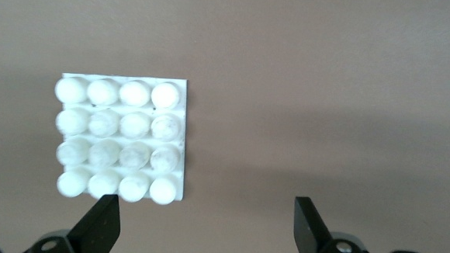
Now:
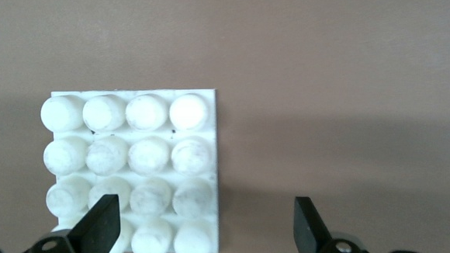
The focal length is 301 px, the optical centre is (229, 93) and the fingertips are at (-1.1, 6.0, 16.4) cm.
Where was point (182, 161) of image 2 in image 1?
[159, 130]
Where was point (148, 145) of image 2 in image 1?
[135, 117]
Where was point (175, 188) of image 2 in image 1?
[153, 150]
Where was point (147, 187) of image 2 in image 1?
[132, 148]
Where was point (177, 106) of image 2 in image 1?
[157, 90]
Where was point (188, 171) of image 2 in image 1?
[163, 138]
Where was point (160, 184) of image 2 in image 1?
[142, 146]
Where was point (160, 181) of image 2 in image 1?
[142, 144]
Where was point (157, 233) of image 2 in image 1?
[138, 181]
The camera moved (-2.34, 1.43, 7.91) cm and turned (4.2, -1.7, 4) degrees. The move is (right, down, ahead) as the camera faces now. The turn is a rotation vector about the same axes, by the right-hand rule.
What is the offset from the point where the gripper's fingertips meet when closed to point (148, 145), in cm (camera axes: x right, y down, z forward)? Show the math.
Same point in image 1: (135, 117)
Lens distortion: small
With the camera's turn undone = (135, 117) rotated by (-4.2, 1.7, -4) degrees = (147, 145)
Parallax in x = 147 - 148 = -1 px, too small to triangulate
Depth ≈ 21.6 cm
Right of the camera = (x - centre x) · depth / focal length = (148 - 229) · 21.6 / 301 = -5.8 cm
Down from the camera = (y - centre y) · depth / focal length = (145 - 93) · 21.6 / 301 = 3.7 cm
From the fingertips = (right, down, depth) - fingertips = (-5.8, 3.7, 21.6) - (-1.1, 6.0, 16.4) = (-4.7, -2.3, 5.2) cm
Between the fingers? no
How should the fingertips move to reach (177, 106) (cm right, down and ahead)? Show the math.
Same point in image 1: (157, 90)
Lens distortion: small, but the point shifts too little to triangulate reliably
Depth ≈ 21.3 cm
Right of the camera = (x - centre x) · depth / focal length = (177 - 229) · 21.3 / 301 = -3.7 cm
Down from the camera = (y - centre y) · depth / focal length = (106 - 93) · 21.3 / 301 = 0.9 cm
From the fingertips = (right, down, depth) - fingertips = (-3.7, 0.9, 21.3) - (-1.1, 6.0, 16.4) = (-2.6, -5.1, 4.9) cm
Between the fingers? no
